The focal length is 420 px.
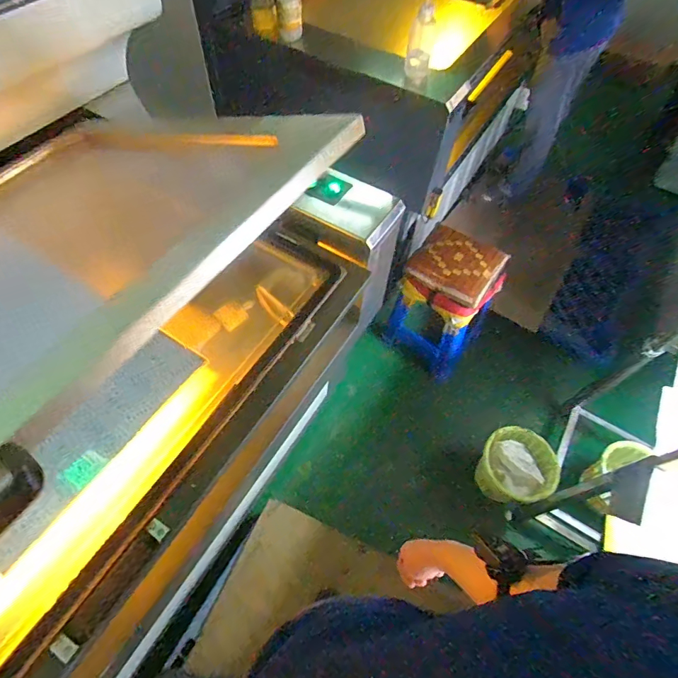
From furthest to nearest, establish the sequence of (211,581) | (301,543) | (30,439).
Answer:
(301,543), (211,581), (30,439)

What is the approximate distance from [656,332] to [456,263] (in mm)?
652

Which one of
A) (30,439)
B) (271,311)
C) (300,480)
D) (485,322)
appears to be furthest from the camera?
(485,322)

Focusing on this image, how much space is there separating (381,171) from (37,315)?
45.01 inches

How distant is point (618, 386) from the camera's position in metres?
1.544

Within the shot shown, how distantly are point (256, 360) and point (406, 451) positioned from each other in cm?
129.1

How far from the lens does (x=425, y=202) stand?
155.2 centimetres

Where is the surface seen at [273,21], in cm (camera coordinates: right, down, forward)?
(-20.8, -101.0, 133.8)

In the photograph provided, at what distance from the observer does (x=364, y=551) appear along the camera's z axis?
56.88 inches

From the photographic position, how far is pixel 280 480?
5.093 feet

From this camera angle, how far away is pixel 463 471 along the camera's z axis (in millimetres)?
1790

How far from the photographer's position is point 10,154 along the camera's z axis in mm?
1059

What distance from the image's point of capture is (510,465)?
152.5 cm

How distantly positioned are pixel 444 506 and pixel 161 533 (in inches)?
57.34

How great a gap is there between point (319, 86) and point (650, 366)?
56.71 inches

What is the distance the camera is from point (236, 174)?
0.922 meters

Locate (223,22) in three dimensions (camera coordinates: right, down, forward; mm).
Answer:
(-385, -1059, 1407)

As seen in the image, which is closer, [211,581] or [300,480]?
[211,581]

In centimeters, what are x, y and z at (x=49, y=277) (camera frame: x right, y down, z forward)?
(-61.7, -13.0, 89.6)

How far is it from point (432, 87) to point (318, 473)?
63.26 inches

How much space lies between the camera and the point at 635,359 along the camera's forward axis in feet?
4.618

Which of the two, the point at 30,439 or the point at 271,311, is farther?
the point at 271,311

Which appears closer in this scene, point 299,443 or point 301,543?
point 301,543
